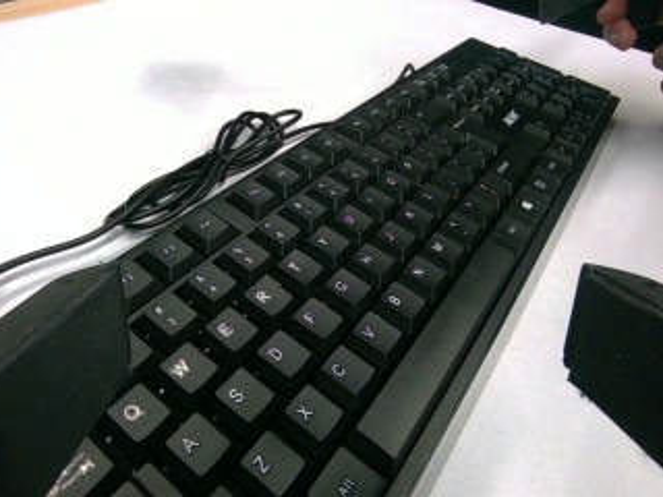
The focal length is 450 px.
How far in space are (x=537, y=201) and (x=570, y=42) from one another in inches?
13.01

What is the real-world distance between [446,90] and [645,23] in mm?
134

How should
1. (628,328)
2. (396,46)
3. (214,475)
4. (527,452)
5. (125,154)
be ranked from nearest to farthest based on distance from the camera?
1. (628,328)
2. (214,475)
3. (527,452)
4. (125,154)
5. (396,46)

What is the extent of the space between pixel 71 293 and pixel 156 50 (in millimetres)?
318

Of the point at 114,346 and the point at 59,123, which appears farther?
the point at 59,123

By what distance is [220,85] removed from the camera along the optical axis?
12.10 inches

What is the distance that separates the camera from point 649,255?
0.248 m

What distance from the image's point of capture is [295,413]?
13.5 cm

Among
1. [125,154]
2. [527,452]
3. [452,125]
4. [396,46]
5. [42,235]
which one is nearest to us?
[527,452]

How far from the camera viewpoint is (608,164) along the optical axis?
0.306 metres

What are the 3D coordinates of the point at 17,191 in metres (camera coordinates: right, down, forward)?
(-0.151, -0.027, 0.207)

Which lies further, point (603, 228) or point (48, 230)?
point (603, 228)

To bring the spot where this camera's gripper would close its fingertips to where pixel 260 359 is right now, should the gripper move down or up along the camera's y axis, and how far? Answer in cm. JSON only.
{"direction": "down", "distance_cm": 2.8}

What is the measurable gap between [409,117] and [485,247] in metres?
0.105

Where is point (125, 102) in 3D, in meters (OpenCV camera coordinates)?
(-0.130, -0.092, 0.276)

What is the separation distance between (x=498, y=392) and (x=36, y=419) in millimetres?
157

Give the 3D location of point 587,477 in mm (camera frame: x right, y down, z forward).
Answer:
(87, 78, 156)

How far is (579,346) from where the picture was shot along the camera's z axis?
0.264ft

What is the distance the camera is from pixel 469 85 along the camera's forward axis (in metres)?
0.313

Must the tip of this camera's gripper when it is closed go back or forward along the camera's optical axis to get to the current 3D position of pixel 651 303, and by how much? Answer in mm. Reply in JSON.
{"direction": "back", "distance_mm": 45}

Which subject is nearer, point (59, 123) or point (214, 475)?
point (214, 475)

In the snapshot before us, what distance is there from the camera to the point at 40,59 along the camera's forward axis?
0.300 m

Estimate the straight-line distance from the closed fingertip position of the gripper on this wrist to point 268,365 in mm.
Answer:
49

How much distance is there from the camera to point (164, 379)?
135 millimetres

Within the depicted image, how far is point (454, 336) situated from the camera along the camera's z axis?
16.7 cm

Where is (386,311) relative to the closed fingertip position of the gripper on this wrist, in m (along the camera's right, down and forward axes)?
(0.017, 0.016, 0.055)

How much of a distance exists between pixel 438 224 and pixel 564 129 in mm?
147
